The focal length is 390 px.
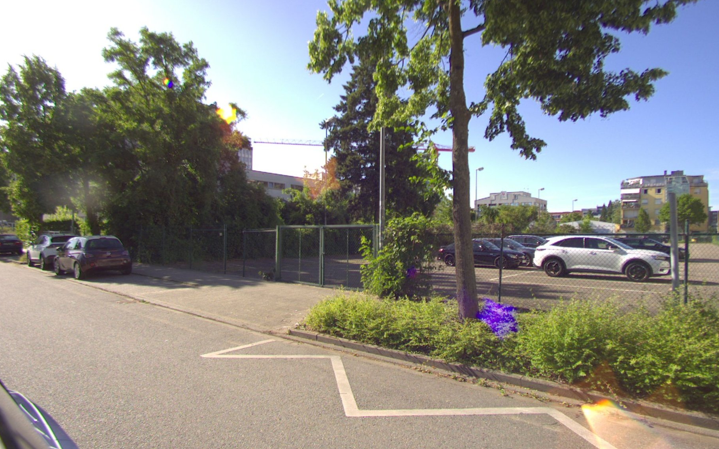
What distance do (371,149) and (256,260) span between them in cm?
1668

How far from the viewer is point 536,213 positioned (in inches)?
2969

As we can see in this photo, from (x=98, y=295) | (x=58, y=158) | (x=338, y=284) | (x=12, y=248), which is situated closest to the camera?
(x=98, y=295)

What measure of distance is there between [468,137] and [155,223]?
2000cm

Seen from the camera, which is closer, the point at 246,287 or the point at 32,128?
the point at 246,287

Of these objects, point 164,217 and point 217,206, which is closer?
point 164,217

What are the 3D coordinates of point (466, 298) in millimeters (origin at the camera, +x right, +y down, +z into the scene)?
(2680, 1787, 9853)

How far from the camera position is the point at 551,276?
15766 mm

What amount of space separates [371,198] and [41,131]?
2398 centimetres

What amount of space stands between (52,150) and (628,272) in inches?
1050

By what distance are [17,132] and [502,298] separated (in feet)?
77.2

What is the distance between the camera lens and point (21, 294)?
1063 centimetres

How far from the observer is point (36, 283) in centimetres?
1327

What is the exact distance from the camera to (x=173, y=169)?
20.9m

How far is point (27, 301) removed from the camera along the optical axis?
31.5ft

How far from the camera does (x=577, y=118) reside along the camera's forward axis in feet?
14.5

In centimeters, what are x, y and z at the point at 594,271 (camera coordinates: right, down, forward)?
(873, 171, 1470)

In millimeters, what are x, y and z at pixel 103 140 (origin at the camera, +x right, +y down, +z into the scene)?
(-12683, -4036, 19500)

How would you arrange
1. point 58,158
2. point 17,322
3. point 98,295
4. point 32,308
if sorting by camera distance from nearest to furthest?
point 17,322 < point 32,308 < point 98,295 < point 58,158

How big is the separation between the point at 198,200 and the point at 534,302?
1920 centimetres

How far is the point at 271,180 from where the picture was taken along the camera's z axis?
187 feet

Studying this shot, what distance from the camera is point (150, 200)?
68.0 feet

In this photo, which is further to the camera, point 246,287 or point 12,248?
point 12,248
